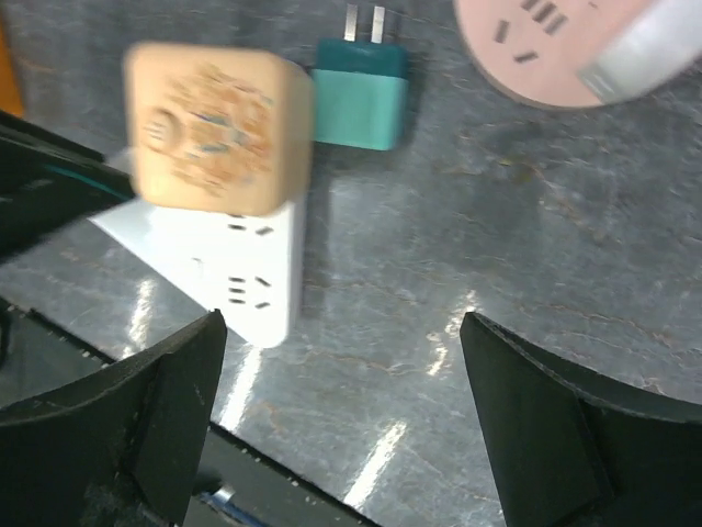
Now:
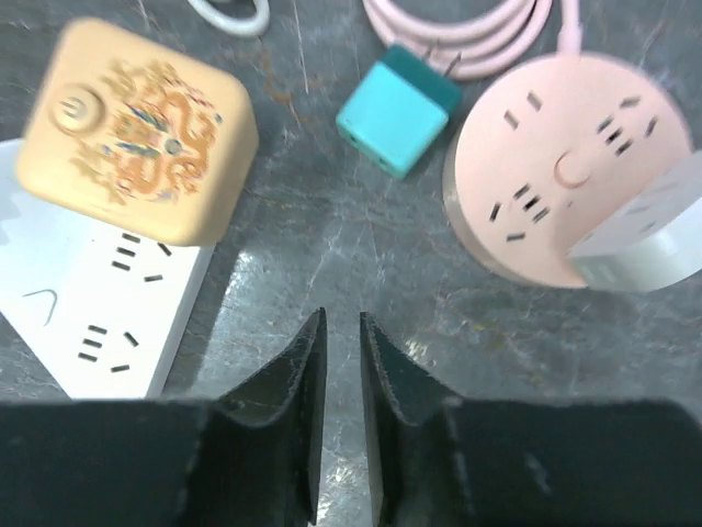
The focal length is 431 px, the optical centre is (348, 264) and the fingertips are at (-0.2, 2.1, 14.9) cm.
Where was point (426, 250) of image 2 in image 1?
[446, 88]
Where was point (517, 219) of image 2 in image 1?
[527, 35]
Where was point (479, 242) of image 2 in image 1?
[486, 69]
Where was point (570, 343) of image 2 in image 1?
[609, 168]
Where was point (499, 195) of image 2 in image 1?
[503, 12]
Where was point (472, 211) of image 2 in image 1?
[474, 33]
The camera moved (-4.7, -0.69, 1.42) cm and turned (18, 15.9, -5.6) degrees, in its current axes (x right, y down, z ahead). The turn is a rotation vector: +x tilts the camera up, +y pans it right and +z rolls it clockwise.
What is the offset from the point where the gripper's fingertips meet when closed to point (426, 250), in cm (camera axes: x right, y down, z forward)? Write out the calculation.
Same point in image 1: (446, 88)
Lens distortion: small
Corrected for the turn = (446, 88) rotated by (-18, -15.9, 5.6) degrees = (330, 239)
Disparity in x = 330 - 426 = -96 px
Pixels from centre = 330 - 348 = -18 px
Depth = (focal length × move right - pixels from centre × move ahead) / disparity = (431 × (-4.7) - (-18) × 1.42) / (-96) = (-2025.7 - (-25.56)) / (-96) = -2000.14 / (-96) = 20.8 cm
Right of the camera = (x - centre x) × depth / focal length = (426 - 348) × 20.8 / 431 = 3.8 cm
Down from the camera = (y - centre y) × depth / focal length = (250 - 264) × 20.8 / 431 = -0.7 cm
From the fingertips = (right, down, depth) - fingertips = (3.8, -0.7, 20.8) - (-0.2, 2.1, 14.9) = (4.0, -2.8, 5.9) cm
Between the fingers? no
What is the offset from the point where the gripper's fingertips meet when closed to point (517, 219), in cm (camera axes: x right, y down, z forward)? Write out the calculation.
Same point in image 1: (527, 35)
Lens distortion: small
Corrected for the turn = (527, 35) rotated by (-18, -15.9, 5.6) degrees = (399, 208)
Disparity in x = 399 - 517 = -118 px
Pixels from centre = 399 - 348 = 51 px
Depth = (focal length × move right - pixels from centre × move ahead) / disparity = (431 × (-4.7) - 51 × 1.42) / (-118) = (-2025.7 - 72.42) / (-118) = -2098.12 / (-118) = 17.8 cm
Right of the camera = (x - centre x) × depth / focal length = (517 - 348) × 17.8 / 431 = 7.0 cm
Down from the camera = (y - centre y) × depth / focal length = (219 - 264) × 17.8 / 431 = -1.9 cm
From the fingertips = (right, down, depth) - fingertips = (7.0, -1.9, 17.8) - (-0.2, 2.1, 14.9) = (7.2, -4.0, 2.9) cm
Between the fingers? no
